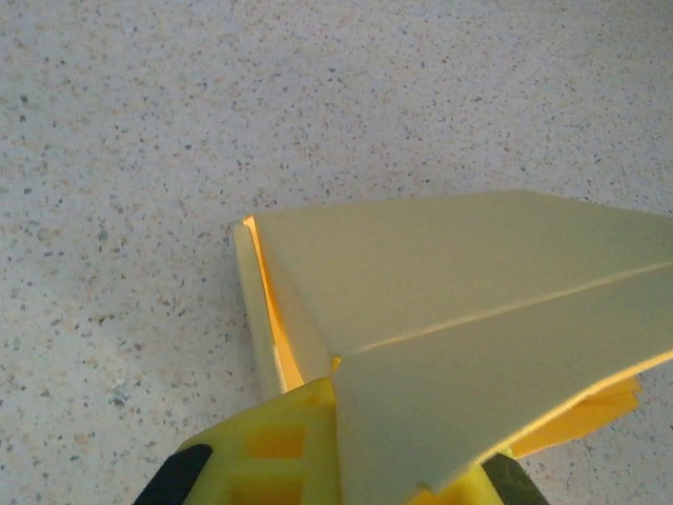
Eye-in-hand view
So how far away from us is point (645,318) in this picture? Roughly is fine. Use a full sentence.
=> The distance from the camera to point (645,318) is 84 mm.
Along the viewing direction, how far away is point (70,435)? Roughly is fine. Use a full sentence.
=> The camera is separated from point (70,435) by 152 mm.
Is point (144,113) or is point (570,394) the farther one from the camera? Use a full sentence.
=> From the camera's viewpoint, the farther of point (144,113) and point (570,394) is point (144,113).
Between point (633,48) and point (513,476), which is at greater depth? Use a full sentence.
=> Comparing point (633,48) with point (513,476), the object at greater depth is point (633,48).
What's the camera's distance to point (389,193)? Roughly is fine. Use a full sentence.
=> Point (389,193) appears at a camera distance of 238 mm.
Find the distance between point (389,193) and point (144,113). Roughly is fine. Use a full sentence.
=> The distance of point (389,193) from point (144,113) is about 140 mm.
